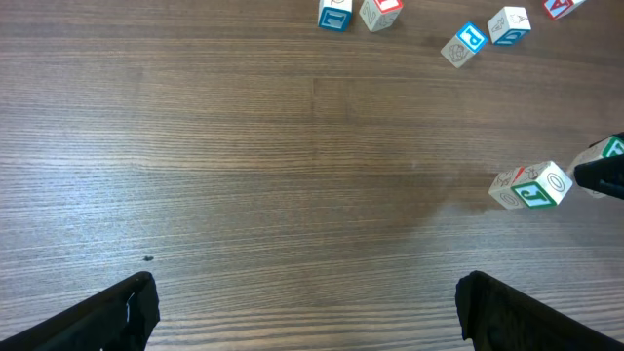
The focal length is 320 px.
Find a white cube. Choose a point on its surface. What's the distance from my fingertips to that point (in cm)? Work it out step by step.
Where the fingertips would meet: pixel (309, 288), depth ≈ 9.5 cm
White cube: pixel (377, 20), depth ≈ 34.0 cm
Ahead = object depth - fingertip depth = 34.0 - 9.5 = 24.5 cm
Right of the fingertips ≈ 7.1 cm
Down from the fingertips ≈ -20.2 cm
Distance = sqrt(ahead^2 + right^2 + down^2) = sqrt(24.5^2 + 7.1^2 + (-20.2)^2) = 32.5 cm
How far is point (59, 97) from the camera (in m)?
0.276
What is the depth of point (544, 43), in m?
0.405
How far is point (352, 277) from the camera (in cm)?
28.7
